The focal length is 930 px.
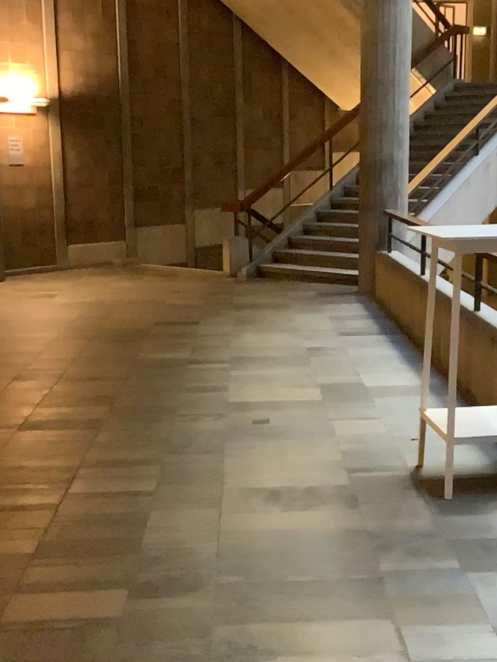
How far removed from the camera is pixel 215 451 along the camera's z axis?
4752mm

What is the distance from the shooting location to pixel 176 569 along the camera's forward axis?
3.47 metres

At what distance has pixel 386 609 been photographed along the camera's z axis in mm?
3132

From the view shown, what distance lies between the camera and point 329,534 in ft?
12.3

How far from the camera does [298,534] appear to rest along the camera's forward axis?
3752 mm

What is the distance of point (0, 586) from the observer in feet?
11.1

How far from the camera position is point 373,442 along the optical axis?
4.84 metres

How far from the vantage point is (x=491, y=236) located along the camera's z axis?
13.0 ft

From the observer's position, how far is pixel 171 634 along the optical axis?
9.87 feet
